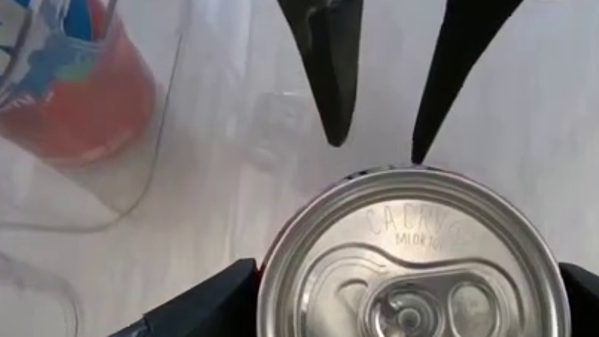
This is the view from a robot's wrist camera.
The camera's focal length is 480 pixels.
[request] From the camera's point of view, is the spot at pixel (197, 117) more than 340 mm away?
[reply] nope
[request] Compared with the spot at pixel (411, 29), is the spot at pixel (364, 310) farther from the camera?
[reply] nope
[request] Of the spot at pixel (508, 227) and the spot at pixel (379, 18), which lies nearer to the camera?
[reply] The spot at pixel (508, 227) is in front.
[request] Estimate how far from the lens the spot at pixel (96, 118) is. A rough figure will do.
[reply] The depth is 212 mm.
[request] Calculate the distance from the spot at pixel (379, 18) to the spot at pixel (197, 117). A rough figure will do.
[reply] About 102 mm.
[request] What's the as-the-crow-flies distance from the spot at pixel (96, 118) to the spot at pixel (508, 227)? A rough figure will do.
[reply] It's about 180 mm.
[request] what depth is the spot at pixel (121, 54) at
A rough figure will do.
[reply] That's 213 mm.
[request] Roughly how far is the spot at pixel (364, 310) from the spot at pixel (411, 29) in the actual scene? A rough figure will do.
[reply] Estimated: 186 mm.
